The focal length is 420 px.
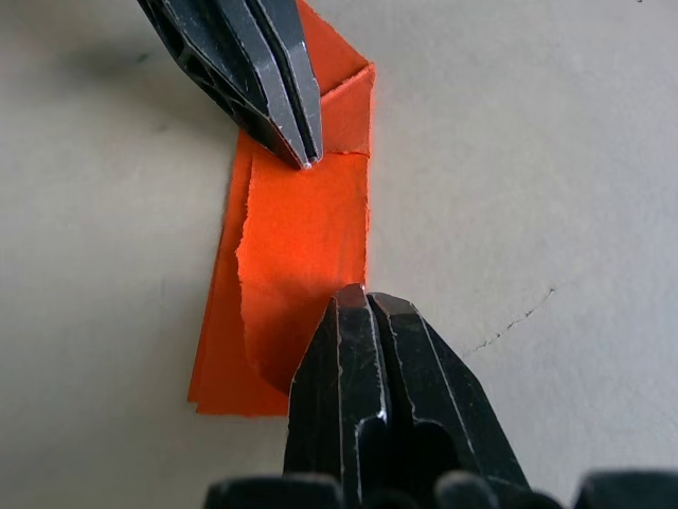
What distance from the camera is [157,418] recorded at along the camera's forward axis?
0.09m

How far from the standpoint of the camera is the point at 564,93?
14.8 centimetres

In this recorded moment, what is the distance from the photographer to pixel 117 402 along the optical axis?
0.310ft

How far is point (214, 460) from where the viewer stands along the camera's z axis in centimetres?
9.2

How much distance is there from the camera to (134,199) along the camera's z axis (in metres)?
0.11

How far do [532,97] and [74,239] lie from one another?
0.498 ft

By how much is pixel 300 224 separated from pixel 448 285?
1.76 inches

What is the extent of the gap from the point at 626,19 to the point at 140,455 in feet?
0.75

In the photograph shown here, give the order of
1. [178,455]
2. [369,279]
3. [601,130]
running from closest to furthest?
1. [178,455]
2. [369,279]
3. [601,130]

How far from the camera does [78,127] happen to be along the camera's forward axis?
0.390ft

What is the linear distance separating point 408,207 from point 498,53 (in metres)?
0.08

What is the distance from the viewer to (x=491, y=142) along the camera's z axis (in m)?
0.14

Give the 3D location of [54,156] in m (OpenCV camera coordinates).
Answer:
(-0.080, -0.027, 0.115)

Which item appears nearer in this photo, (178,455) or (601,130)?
(178,455)

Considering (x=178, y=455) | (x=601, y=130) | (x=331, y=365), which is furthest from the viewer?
(x=601, y=130)

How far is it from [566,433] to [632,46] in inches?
5.99

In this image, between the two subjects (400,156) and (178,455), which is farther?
(400,156)

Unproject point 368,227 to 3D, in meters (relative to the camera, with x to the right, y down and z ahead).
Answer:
(0.008, -0.007, 0.118)

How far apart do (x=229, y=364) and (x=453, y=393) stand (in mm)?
57

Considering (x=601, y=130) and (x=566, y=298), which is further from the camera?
(x=601, y=130)

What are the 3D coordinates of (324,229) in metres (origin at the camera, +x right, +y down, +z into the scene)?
(-0.004, -0.006, 0.115)

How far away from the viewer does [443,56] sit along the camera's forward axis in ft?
0.48

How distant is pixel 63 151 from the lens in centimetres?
11.6
